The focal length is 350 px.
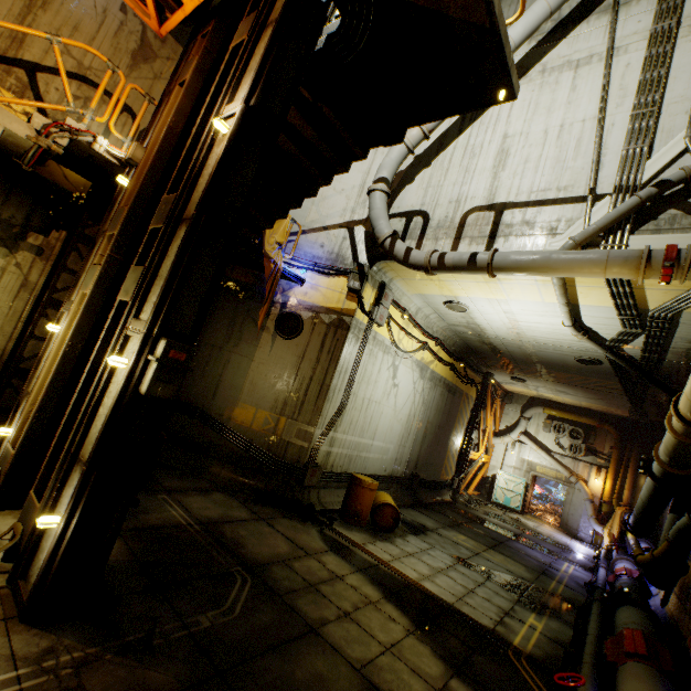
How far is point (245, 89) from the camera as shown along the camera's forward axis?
4.57m

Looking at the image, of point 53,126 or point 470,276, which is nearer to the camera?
point 53,126

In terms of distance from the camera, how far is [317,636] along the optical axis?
461 centimetres

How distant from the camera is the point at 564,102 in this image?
8294mm

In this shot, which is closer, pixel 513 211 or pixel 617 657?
pixel 617 657

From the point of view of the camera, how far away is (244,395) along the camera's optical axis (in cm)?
987

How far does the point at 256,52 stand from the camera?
15.6 feet

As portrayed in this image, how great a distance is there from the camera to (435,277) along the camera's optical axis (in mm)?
10152

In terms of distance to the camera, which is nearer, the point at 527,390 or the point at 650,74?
the point at 650,74

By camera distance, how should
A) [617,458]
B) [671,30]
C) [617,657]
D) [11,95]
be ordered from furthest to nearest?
[617,458] > [671,30] > [11,95] > [617,657]

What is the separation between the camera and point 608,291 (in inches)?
299

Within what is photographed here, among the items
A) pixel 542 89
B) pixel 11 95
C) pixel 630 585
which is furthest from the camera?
pixel 630 585

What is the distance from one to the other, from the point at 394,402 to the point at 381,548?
16.9ft

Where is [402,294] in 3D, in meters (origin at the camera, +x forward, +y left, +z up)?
(11.77, -1.90, 1.71)

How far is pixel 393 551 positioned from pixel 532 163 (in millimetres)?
9739

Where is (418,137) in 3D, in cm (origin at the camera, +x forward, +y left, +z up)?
(920, -192, 542)

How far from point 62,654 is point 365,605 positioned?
13.4ft

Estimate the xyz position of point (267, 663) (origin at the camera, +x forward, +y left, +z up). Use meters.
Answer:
(3.91, 0.86, -3.53)

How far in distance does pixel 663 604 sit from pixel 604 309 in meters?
9.24

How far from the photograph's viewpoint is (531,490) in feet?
74.9

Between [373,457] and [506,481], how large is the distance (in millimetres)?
13756

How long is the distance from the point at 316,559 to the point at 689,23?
13.1m

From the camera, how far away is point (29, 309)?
293 inches
